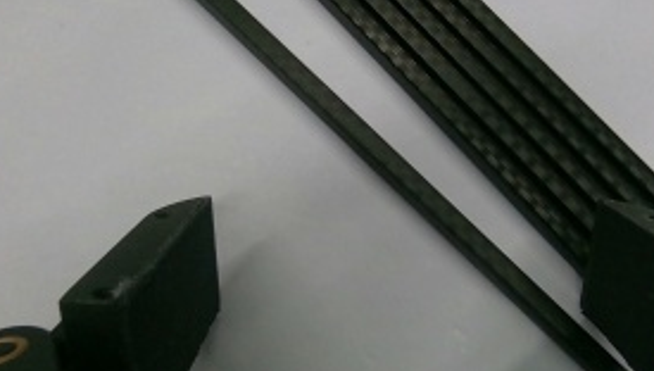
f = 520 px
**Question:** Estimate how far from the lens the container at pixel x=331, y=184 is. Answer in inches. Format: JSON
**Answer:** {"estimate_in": null}

**Question:** Depth of the pale table at pixel x=32, y=89 from the viewer, in inches? Format: JSON
**Answer:** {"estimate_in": 5.1}

